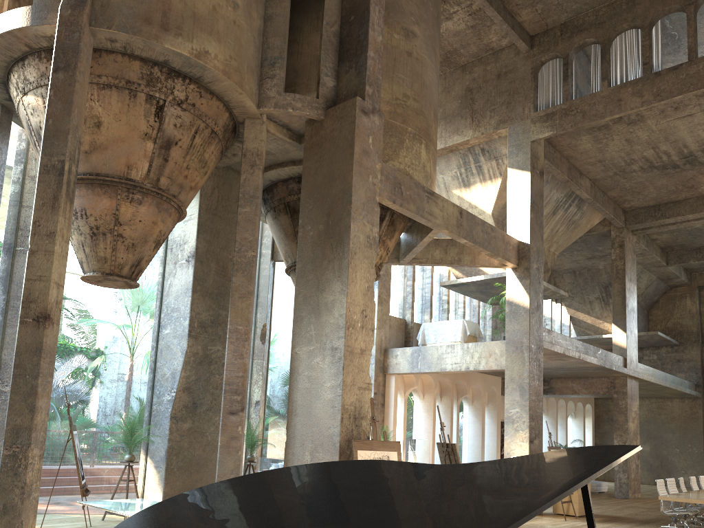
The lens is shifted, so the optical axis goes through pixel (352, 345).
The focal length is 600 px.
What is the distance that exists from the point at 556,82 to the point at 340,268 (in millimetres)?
9572

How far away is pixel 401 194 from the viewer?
10964 millimetres

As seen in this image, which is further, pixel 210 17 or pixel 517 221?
pixel 517 221

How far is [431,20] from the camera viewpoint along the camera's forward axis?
40.3 feet

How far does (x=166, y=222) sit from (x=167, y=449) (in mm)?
3933

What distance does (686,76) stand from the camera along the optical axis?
12.4 metres

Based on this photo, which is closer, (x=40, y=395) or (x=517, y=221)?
(x=40, y=395)

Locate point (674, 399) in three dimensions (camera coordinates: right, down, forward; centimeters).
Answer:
(1420, 238, 2664)

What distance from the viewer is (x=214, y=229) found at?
11051 mm

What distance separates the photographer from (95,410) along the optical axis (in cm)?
4266

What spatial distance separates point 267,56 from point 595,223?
14.4 metres

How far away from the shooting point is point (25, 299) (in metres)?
6.71

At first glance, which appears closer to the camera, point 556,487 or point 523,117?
point 556,487

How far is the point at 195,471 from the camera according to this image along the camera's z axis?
10.8 meters

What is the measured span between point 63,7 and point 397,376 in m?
11.9

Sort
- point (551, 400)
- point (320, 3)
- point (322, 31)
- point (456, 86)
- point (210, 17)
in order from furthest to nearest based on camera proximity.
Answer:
point (551, 400) > point (456, 86) > point (320, 3) > point (322, 31) > point (210, 17)

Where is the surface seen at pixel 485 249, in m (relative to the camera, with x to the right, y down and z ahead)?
(2.89, -2.10, 13.13)

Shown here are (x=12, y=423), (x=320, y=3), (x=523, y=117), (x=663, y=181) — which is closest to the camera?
(x=12, y=423)

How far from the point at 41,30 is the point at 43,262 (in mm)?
3046

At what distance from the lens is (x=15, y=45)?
778 centimetres

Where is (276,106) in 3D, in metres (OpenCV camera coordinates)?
(-1.14, -3.57, 9.03)

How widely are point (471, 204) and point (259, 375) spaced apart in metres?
7.78

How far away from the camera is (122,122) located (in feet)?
26.5
